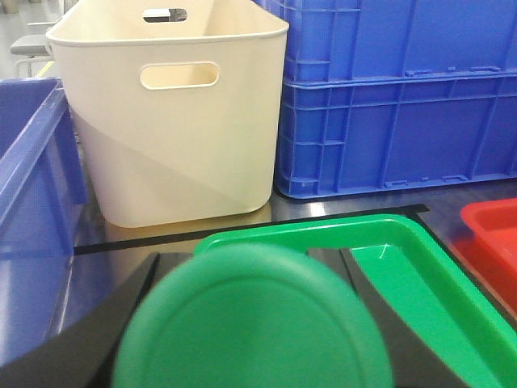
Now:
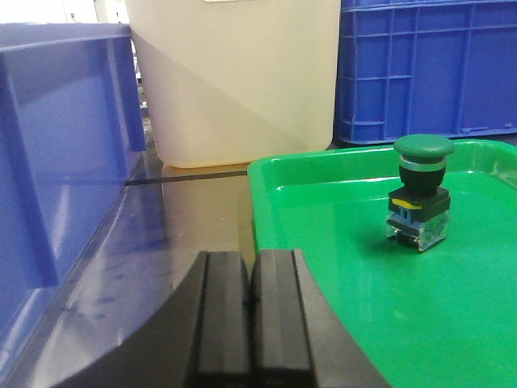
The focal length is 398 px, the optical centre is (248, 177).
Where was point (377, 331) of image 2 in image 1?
out of view
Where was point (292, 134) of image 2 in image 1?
[234, 198]
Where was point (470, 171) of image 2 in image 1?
[386, 245]
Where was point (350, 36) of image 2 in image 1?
[290, 107]
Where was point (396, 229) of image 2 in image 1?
hidden
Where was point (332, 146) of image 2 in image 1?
[271, 198]
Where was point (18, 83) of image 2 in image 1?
out of view
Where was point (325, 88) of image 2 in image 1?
[266, 157]
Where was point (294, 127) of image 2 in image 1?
[236, 192]
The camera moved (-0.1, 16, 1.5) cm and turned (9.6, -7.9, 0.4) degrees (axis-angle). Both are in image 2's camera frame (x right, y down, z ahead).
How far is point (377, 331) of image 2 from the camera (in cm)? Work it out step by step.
Same point in image 1: out of view, so can't triangulate
Estimated depth ≈ 21.6 cm
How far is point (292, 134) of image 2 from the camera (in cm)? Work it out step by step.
Same point in image 1: (234, 198)
Lens distortion: small
With the camera's turn undone = (234, 198) rotated by (-9.6, 7.9, -0.4) degrees = (290, 266)
Parallax in y = 266 - 134 = 132 px
Pixels from centre = 266 - 177 = 89 px
Depth = (focal length · move down - pixels from centre · move ahead) / parallax = (398 · 16 - 89 · 1.5) / 132 = (6368 - 133.5) / 132 = 6234.5 / 132 = 47.2 cm
